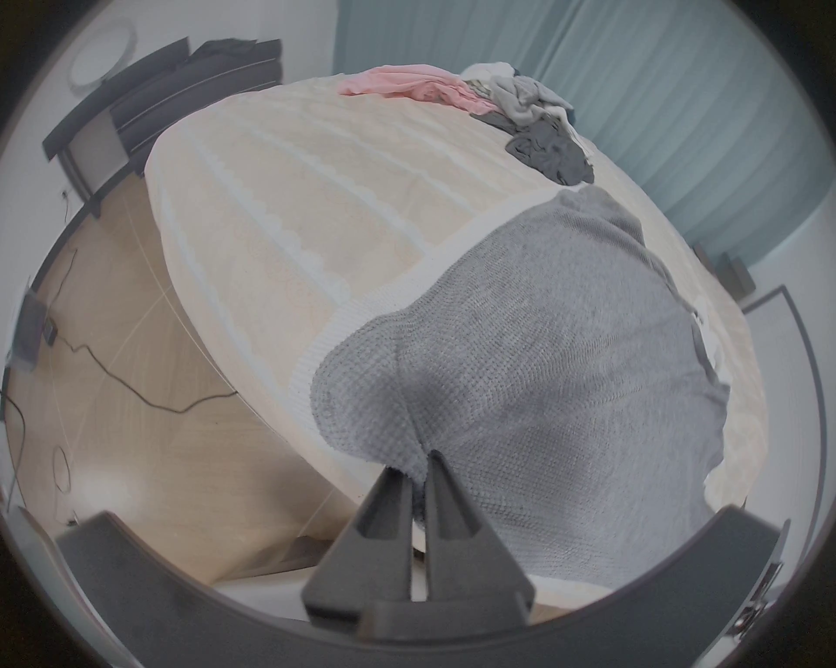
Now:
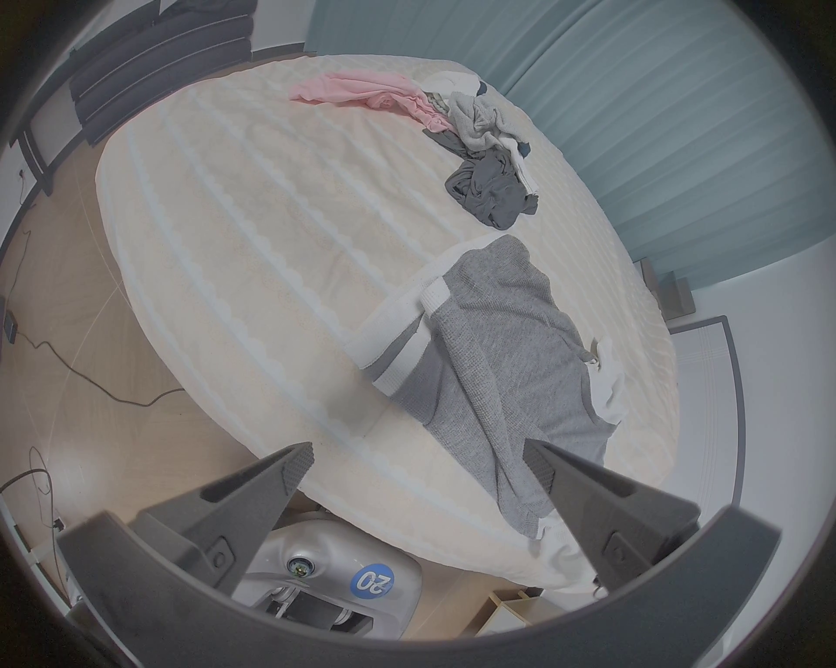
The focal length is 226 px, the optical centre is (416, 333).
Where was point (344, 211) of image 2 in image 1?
[413, 153]
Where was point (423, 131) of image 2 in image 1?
[469, 114]
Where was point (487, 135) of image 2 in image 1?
[533, 107]
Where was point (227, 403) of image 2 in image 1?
[255, 341]
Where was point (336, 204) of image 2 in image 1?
[404, 148]
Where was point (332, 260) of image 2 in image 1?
[408, 184]
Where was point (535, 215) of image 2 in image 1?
[594, 184]
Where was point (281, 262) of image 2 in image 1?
[349, 182]
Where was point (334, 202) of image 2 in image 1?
[401, 147]
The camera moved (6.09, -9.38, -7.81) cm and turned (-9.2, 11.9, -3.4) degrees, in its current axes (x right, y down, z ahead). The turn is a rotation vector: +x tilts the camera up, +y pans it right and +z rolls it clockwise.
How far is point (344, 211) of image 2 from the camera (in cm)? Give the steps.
Match in image 1: (413, 153)
Lens distortion: too large to triangulate
Depth ≈ 26.4 cm
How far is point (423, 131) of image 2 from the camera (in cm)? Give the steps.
Match in image 1: (469, 114)
Lens distortion: too large to triangulate
Depth ≈ 37.7 cm
